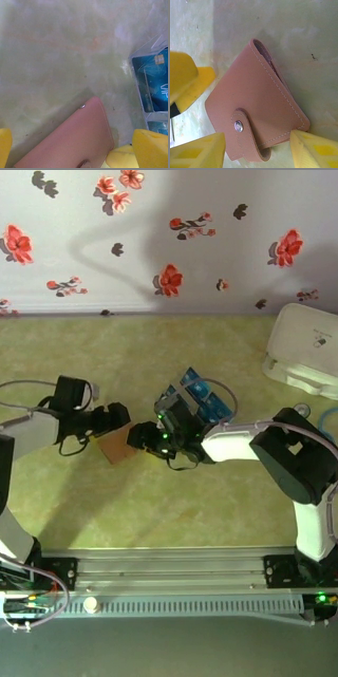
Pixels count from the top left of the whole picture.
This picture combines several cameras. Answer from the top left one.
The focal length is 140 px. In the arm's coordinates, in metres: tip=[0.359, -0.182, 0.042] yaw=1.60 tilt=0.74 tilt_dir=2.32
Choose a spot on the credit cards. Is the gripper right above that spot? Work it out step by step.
Credit cards: pixel (165, 87)
Going straight down, the gripper lands at: (53, 116)
Offset right in the image ~ 0.140 m
Offset up in the image ~ 0.023 m
Image right, in the arm's axes = (cos(yaw), sin(yaw)) = (cos(1.60), sin(1.60)) = (-0.029, 1.000)
Image up, in the arm's axes = (-sin(yaw), cos(yaw)) = (-1.000, -0.029)
Move = offset right * image right + offset up * image up = 0.140 * (-0.029, 1.000) + 0.023 * (-1.000, -0.029) = (-0.027, 0.139) m
Target = tip + move = (0.359, -0.182) + (-0.027, 0.139) = (0.332, -0.043) m
Length of the move = sqrt((-0.027)**2 + 0.139**2) = 0.142 m
Lined up (within 0.02 m)? 0.142 >= 0.02, so no
